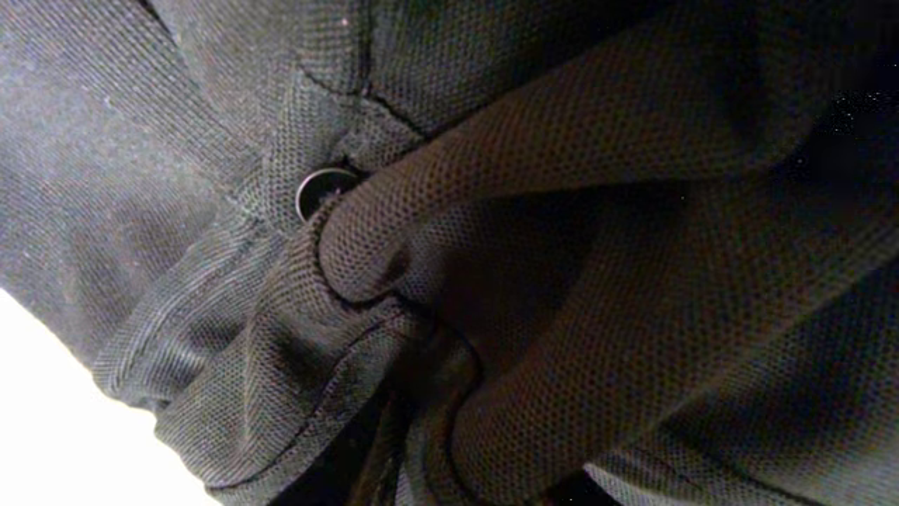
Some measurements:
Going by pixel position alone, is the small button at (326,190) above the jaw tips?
Yep
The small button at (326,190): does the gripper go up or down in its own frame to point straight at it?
Up
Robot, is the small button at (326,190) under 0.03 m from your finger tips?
Nope
